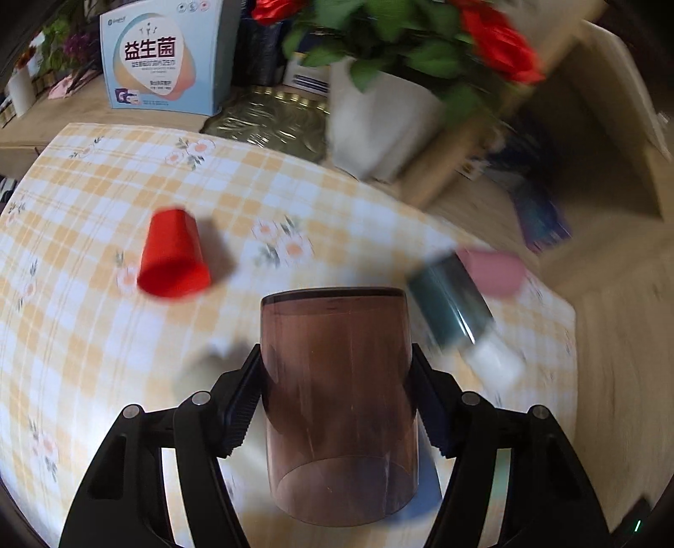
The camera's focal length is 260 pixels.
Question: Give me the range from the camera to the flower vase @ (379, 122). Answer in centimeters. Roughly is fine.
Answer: The flower vase @ (379, 122) sits about 26cm away.

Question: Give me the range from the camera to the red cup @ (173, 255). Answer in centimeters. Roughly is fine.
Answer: The red cup @ (173, 255) sits about 17cm away.

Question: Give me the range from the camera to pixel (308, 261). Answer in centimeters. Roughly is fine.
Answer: Pixel (308, 261) sits about 27cm away.

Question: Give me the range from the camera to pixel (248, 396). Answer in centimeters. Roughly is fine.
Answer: Pixel (248, 396) sits about 9cm away.

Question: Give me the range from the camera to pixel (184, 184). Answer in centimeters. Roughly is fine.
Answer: Pixel (184, 184) sits about 26cm away.

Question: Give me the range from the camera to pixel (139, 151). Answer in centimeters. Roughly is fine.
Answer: Pixel (139, 151) sits about 25cm away.

